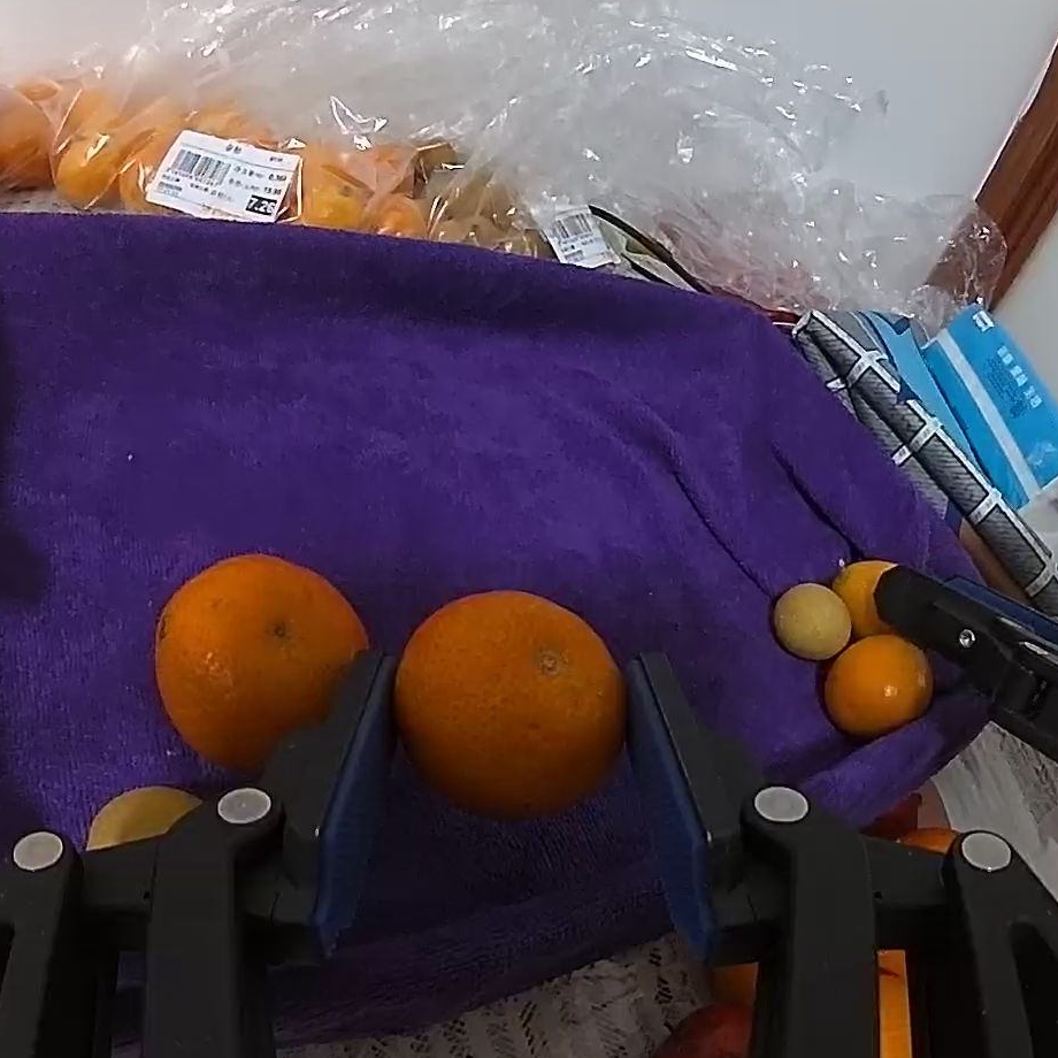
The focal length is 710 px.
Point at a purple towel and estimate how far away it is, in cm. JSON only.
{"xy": [97, 406], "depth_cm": 17.1}
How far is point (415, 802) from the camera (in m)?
0.134
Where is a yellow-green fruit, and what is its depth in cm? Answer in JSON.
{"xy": [812, 625], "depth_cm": 19.8}
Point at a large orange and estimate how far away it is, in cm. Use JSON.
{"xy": [506, 687], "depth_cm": 10.5}
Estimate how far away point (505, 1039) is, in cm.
10.8
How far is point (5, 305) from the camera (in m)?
0.158
